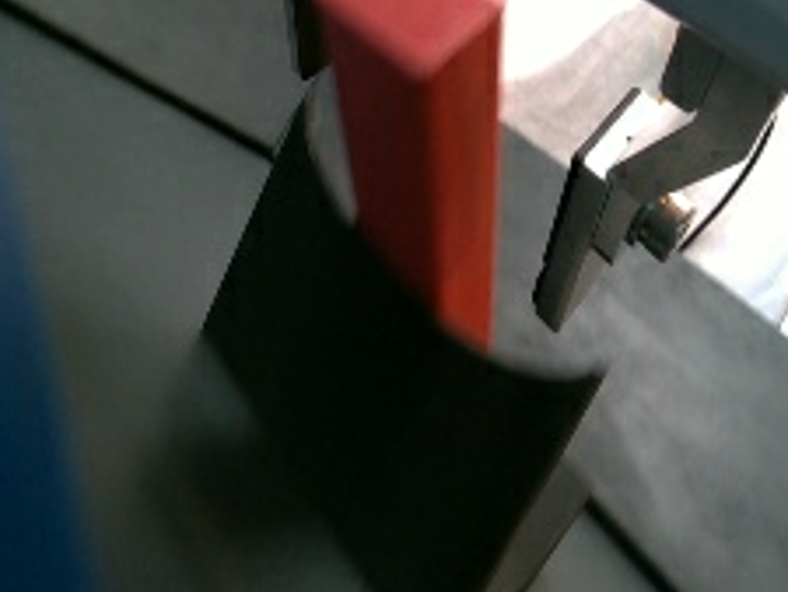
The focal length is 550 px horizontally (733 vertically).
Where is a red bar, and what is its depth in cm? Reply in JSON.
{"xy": [415, 40], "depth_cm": 11.5}
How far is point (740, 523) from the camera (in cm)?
32.6
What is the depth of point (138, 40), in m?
0.403
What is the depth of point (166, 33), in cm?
42.6
